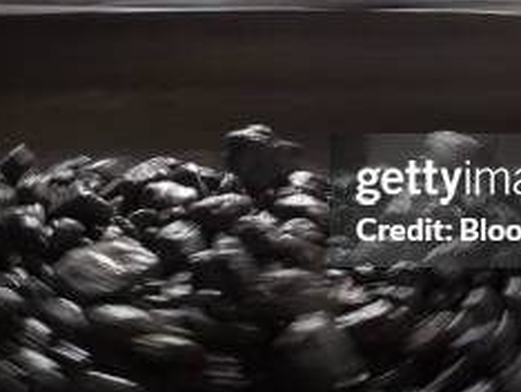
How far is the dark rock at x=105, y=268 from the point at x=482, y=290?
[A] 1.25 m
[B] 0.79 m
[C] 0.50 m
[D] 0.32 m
[C] 0.50 m
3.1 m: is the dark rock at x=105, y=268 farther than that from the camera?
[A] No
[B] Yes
[A] No
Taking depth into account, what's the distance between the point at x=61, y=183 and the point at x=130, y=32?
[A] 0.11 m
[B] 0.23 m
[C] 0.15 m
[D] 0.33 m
[B] 0.23 m
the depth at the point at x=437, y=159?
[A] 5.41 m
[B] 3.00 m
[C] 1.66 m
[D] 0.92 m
[C] 1.66 m
